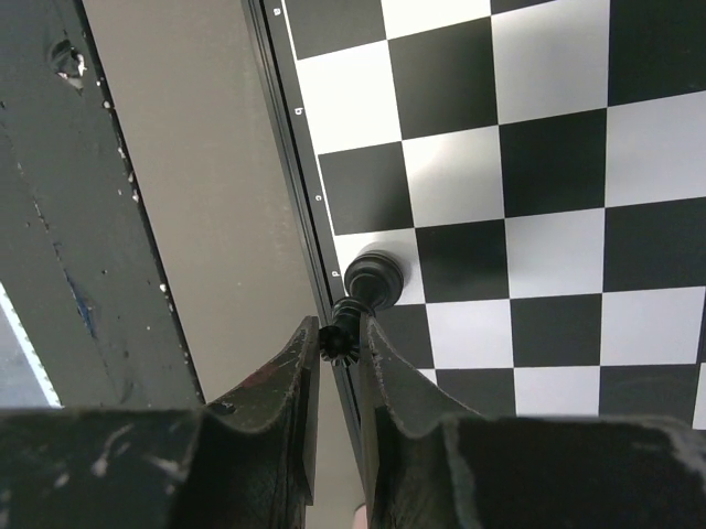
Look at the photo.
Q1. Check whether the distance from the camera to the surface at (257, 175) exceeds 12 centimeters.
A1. yes

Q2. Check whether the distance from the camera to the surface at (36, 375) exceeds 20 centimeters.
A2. yes

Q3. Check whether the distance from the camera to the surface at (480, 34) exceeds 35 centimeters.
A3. no

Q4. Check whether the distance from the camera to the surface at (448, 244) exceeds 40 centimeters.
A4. no

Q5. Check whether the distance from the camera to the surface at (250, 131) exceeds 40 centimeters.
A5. no

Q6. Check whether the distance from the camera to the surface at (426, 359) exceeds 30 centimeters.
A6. no

